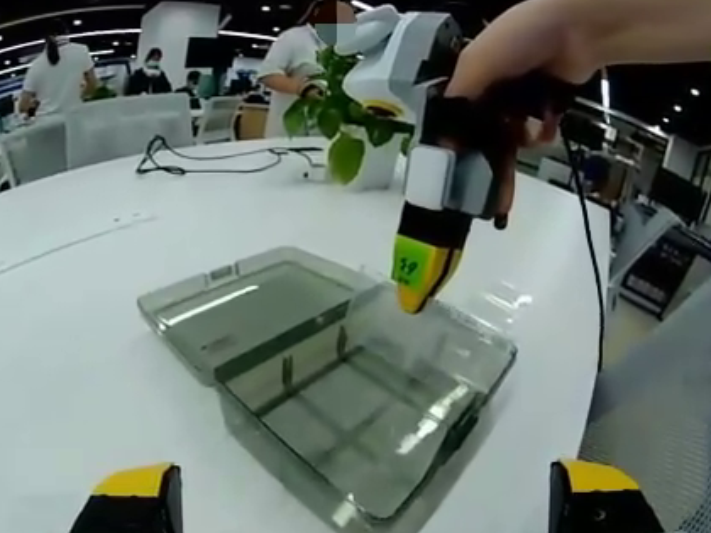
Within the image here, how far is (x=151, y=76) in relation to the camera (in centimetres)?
299.4

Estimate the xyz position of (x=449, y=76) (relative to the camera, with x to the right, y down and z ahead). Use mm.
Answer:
(52, -110, 179)

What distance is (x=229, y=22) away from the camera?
4.534 m

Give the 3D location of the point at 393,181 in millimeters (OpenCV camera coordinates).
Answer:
(90, -204, 837)

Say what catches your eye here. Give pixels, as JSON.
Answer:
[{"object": "round white table", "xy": [17, 366]}, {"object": "open smoky-clear plastic box", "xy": [322, 398]}]

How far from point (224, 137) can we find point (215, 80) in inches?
43.26

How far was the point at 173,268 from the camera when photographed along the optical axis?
1.145 feet

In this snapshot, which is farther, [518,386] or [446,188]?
[518,386]

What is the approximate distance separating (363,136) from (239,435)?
589 millimetres

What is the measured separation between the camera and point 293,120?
2.106 ft

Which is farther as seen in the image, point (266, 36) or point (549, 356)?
point (266, 36)

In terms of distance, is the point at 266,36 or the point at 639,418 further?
the point at 266,36

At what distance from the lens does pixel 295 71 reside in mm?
1385

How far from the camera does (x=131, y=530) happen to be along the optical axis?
55 mm

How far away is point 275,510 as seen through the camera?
14.7cm

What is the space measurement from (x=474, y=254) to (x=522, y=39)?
383 mm

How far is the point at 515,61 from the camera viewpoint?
148mm

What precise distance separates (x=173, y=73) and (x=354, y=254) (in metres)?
5.379
